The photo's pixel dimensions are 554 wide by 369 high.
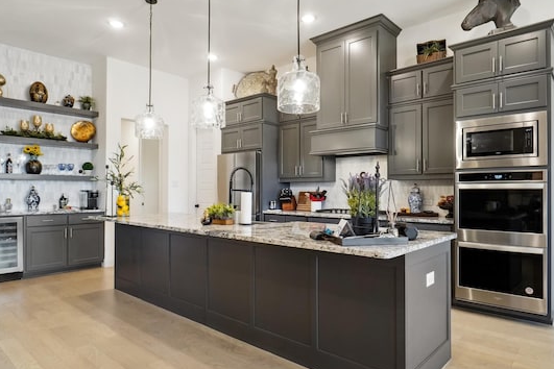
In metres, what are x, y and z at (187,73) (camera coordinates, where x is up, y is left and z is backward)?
(1.98, 1.60, -6.69)

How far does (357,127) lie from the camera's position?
452 cm

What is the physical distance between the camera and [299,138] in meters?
5.49

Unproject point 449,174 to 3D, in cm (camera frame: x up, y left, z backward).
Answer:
(10, -186, -399)

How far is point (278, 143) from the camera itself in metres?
5.77

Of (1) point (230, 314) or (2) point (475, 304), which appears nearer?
(1) point (230, 314)

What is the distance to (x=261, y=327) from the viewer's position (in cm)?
273

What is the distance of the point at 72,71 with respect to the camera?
6057 millimetres

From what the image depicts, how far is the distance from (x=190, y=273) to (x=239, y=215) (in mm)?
713

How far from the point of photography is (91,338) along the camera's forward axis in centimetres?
295

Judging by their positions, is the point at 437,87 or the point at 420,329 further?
the point at 437,87

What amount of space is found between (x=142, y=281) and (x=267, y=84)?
352 centimetres

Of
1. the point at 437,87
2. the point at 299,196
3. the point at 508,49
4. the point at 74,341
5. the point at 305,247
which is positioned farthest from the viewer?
the point at 299,196

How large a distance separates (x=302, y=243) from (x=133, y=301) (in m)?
2.59

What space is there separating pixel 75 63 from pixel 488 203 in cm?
626

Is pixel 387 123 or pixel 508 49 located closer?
pixel 508 49

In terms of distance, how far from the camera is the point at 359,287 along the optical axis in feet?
7.15

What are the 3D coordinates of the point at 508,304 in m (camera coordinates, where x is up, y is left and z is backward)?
(-1.11, -2.12, -3.35)

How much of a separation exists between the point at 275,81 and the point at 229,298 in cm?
396

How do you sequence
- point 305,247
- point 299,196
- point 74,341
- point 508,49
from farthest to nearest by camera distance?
point 299,196 → point 508,49 → point 74,341 → point 305,247

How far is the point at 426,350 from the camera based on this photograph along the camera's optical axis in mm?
2218

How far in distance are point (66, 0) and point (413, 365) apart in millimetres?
4803

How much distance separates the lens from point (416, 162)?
4.25 meters
